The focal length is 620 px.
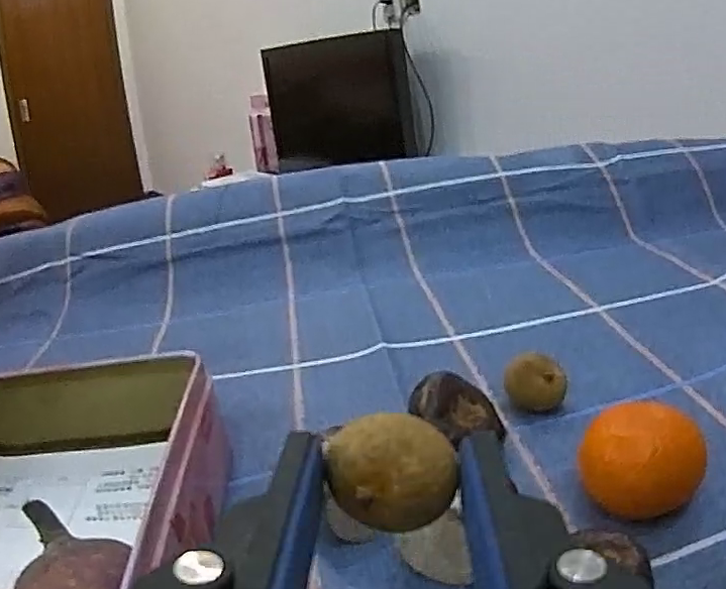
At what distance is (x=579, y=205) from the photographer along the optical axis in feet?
1.535

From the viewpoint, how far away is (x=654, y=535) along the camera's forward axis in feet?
0.606

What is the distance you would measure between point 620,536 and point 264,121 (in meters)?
2.407

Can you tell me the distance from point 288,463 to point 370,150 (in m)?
1.802

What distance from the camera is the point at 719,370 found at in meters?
0.266

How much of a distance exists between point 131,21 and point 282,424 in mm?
4393

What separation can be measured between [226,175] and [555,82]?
4.981 feet

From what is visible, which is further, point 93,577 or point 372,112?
point 372,112

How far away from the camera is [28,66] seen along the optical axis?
3622mm

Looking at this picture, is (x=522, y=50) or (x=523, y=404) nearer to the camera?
(x=523, y=404)

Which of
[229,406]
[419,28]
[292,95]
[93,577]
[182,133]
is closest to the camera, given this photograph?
[93,577]

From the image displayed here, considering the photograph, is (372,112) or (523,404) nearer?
(523,404)

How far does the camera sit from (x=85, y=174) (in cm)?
408.5

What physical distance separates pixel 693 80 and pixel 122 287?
45.21 inches

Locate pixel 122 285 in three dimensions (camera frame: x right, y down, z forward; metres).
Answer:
(-0.186, -0.007, 0.453)

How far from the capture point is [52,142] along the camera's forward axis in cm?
387.2

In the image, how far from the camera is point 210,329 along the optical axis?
1.285 ft

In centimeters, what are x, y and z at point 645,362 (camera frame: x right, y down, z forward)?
(14.2, 3.4, 28.7)

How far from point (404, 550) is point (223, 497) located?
0.273ft

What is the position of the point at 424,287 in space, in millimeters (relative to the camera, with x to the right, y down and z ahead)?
(41, -4, 411)

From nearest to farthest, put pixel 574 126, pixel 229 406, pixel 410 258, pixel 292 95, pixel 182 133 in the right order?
pixel 229 406
pixel 410 258
pixel 574 126
pixel 292 95
pixel 182 133

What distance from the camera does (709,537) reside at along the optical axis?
177 millimetres

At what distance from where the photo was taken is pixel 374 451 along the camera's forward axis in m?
0.118
